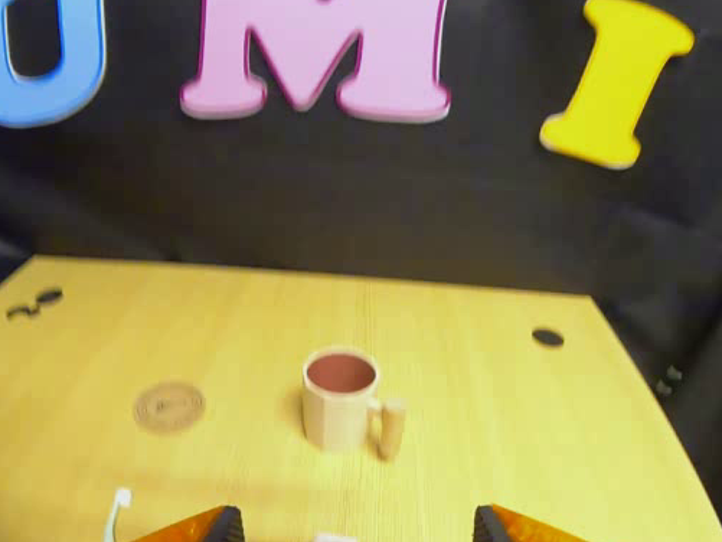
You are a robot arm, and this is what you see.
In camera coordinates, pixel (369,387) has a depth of 42.5 cm.
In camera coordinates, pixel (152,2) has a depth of 45.6 cm.
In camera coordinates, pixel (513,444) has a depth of 47.2 cm.
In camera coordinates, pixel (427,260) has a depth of 73.2 cm.
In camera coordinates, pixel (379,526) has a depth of 37.3 cm.
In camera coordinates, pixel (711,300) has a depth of 70.6 cm.
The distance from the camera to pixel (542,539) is 10.7 cm.
